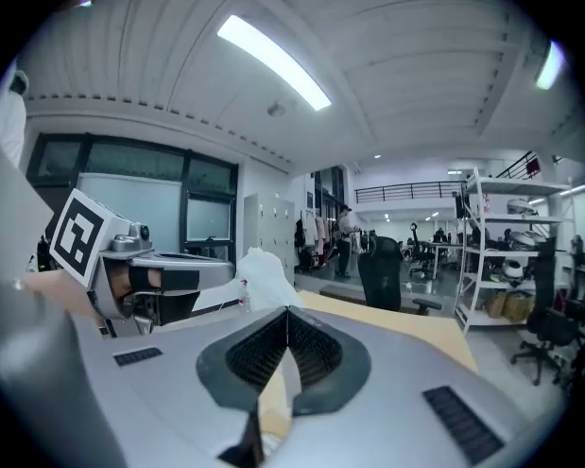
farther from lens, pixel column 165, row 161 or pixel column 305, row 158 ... pixel column 305, row 158
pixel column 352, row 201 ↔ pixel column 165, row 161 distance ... 5.1 m
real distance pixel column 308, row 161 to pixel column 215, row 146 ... 1.8 m
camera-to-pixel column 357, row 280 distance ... 2.7 m
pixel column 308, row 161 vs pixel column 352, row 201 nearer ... pixel column 308, row 161
